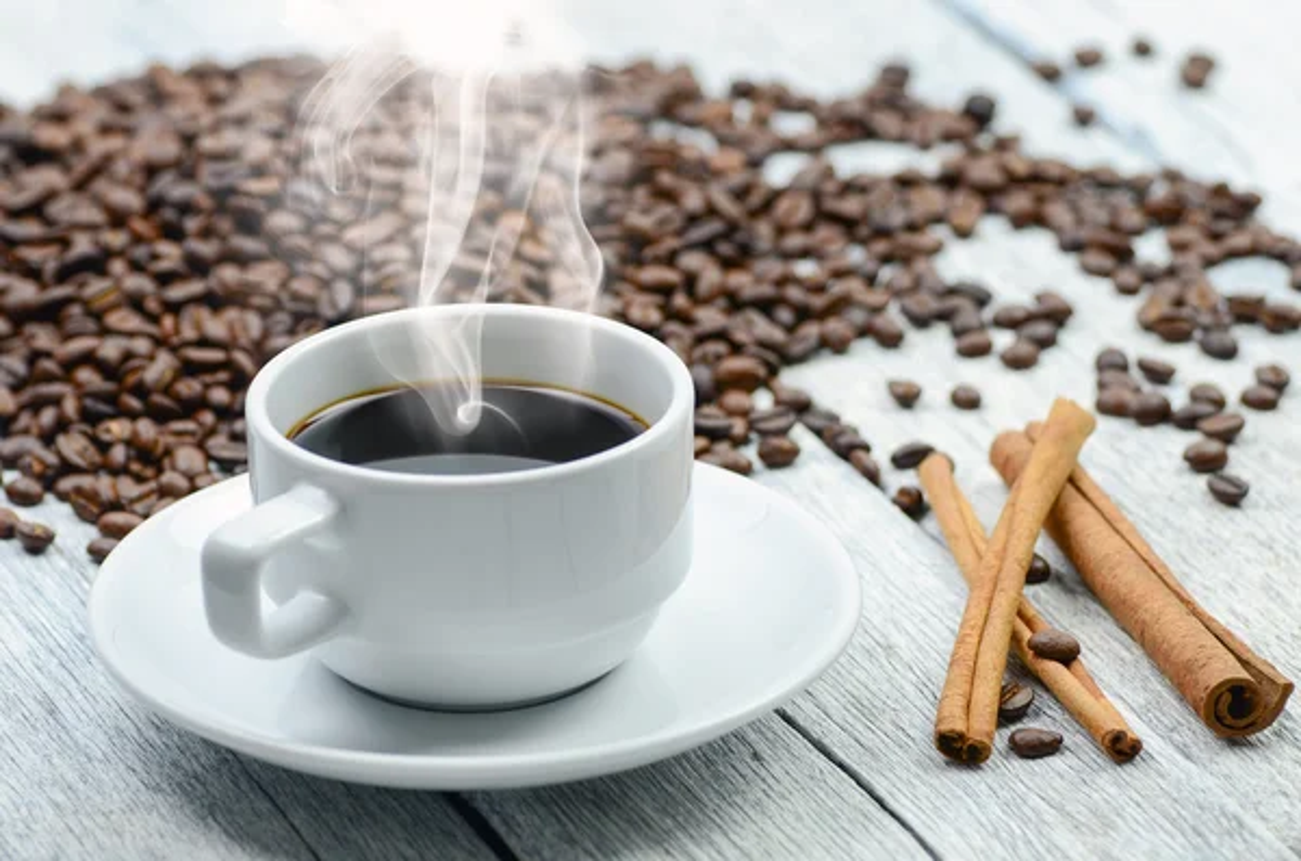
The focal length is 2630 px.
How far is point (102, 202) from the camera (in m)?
0.773
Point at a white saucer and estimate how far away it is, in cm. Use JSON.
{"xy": [593, 731], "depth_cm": 49.2}
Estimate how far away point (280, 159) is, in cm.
80.0
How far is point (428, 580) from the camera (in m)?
0.475
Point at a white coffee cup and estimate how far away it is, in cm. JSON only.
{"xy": [458, 536], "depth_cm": 47.2}
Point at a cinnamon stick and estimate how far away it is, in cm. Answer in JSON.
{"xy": [1005, 590], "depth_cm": 55.5}
